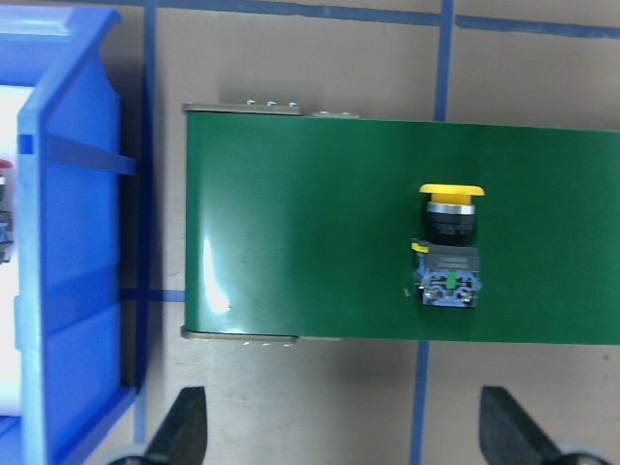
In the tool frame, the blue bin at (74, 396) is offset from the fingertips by 0.172m to the left, 0.066m down and 0.129m forward.
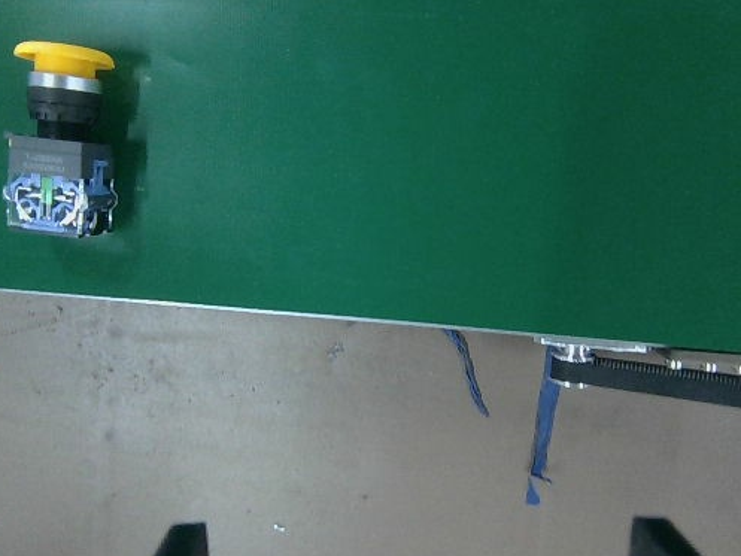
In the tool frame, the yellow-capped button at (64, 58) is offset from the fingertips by 0.135m to the left, 0.137m up and 0.140m forward.
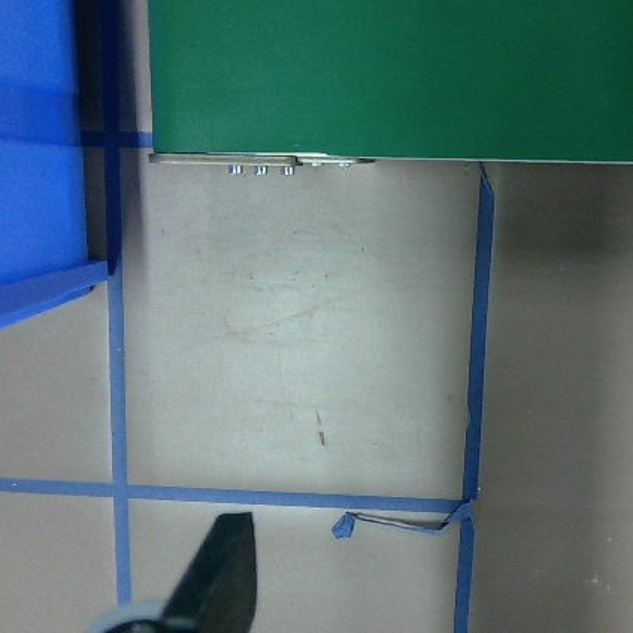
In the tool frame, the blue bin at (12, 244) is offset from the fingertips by 0.226m to the left, 0.052m up and 0.207m forward.
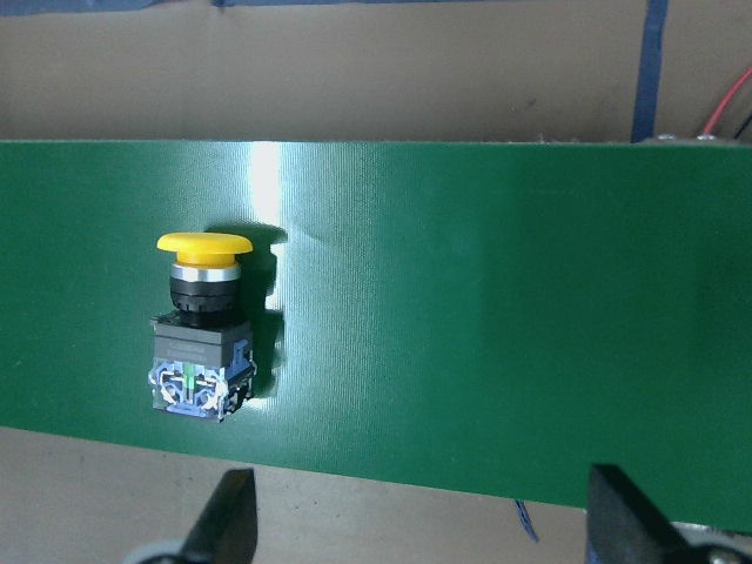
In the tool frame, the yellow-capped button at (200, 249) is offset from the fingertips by 0.086m to the left, 0.063m up and 0.075m forward.
